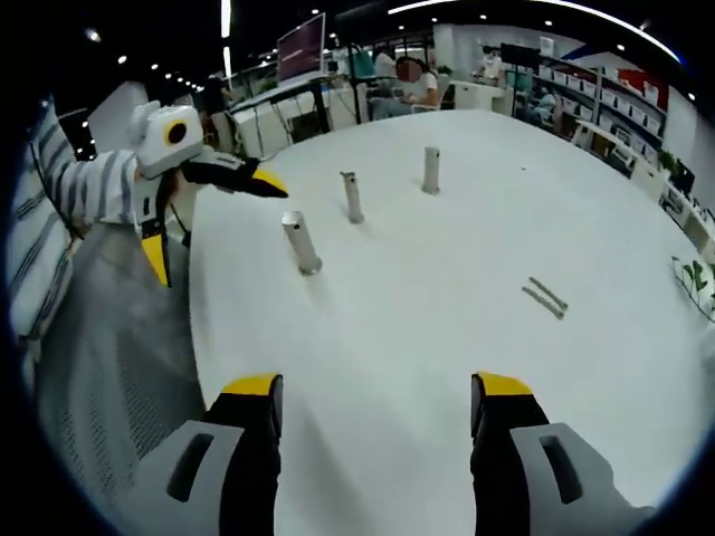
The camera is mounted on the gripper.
camera range to the loose cotter pins @ [543, 297]:
18.5 cm
point [213, 391] z distance from camera:
15.4 cm
point [293, 94] camera range:
58.1 cm
deeper object, point [288, 331] vs point [441, 116]:
point [441, 116]
distance from camera to point [293, 168]:
43.3 cm
camera-to-point [422, 76] distance:
152.5 cm
Distance (the loose cotter pins @ [543, 297], point [441, 116]):
73.3 cm
